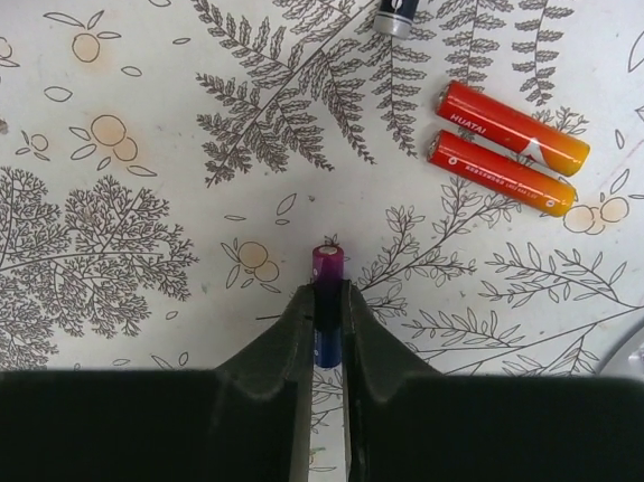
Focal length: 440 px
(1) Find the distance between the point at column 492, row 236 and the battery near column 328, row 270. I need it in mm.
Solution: It's about 53 millimeters.
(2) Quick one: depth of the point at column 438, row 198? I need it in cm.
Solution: The depth is 13.6 centimeters.
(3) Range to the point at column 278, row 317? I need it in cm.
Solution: It's about 15.8 centimeters away.
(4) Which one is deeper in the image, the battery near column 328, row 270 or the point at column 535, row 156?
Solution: The farther one is the battery near column 328, row 270.
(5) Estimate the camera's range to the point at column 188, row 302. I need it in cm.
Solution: Around 15.9 centimeters.
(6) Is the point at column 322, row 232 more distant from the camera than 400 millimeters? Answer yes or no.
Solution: no
